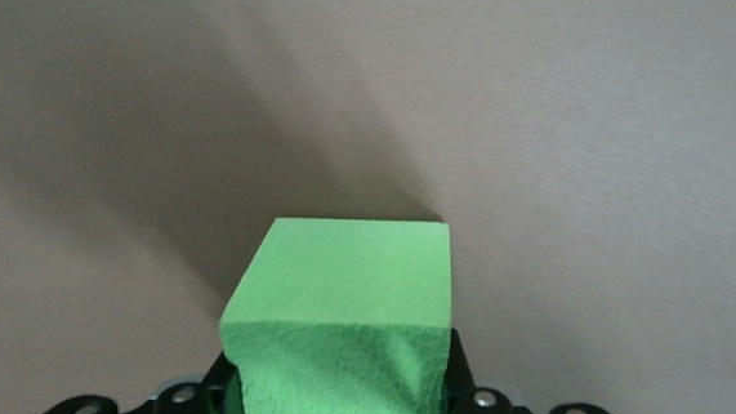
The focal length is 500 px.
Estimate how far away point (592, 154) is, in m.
0.163
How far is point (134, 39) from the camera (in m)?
0.157
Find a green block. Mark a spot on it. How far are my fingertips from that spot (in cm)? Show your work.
Where the fingertips would meet: pixel (347, 367), depth ≈ 16.4 cm
Green block: pixel (337, 317), depth ≈ 12.6 cm
Ahead = object depth - fingertip depth = 12.6 - 16.4 = -3.8 cm
Right of the fingertips ≈ 0.0 cm
Down from the fingertips ≈ -2.7 cm
Total distance = √(ahead² + right² + down²) = √((-3.8)² + 0.0² + (-2.7)²) = 4.7 cm
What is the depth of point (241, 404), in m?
0.134
